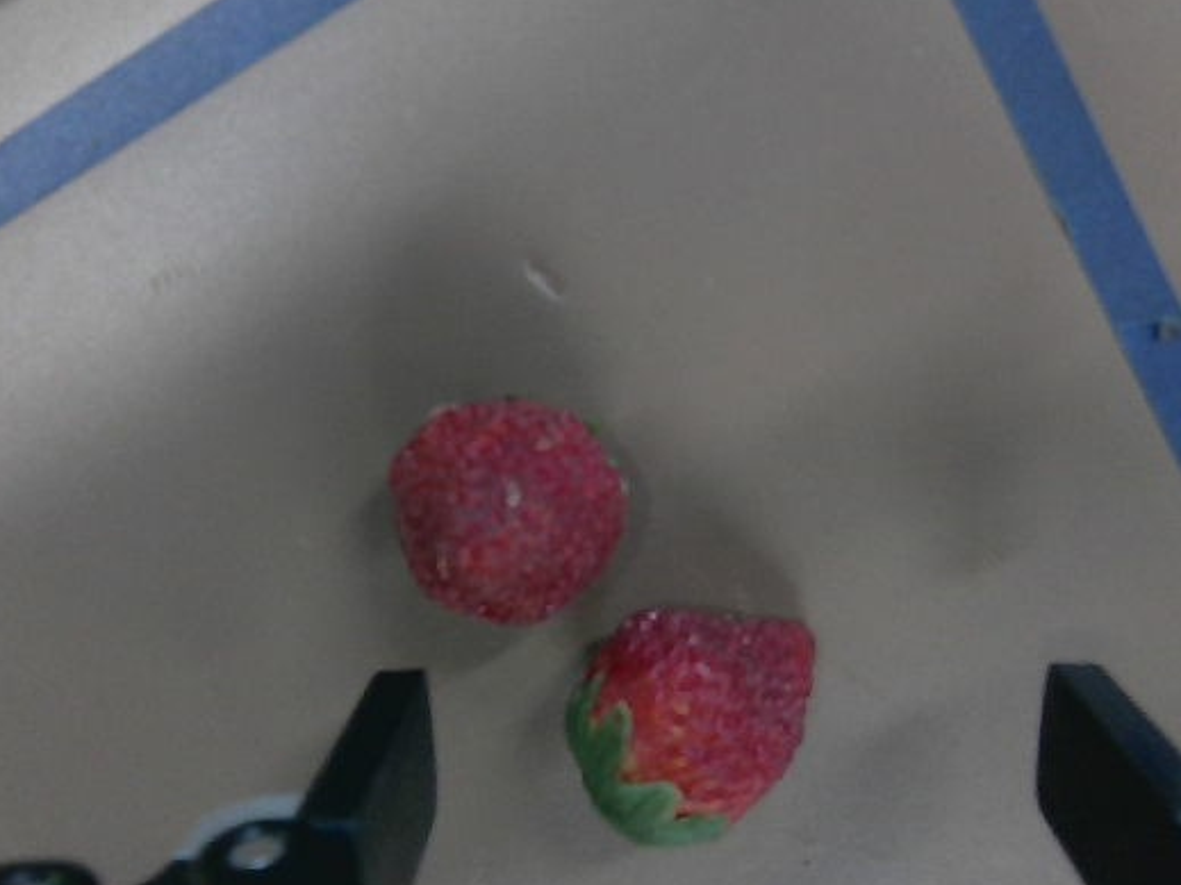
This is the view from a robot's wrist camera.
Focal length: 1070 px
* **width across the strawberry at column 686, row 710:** 3.2 cm
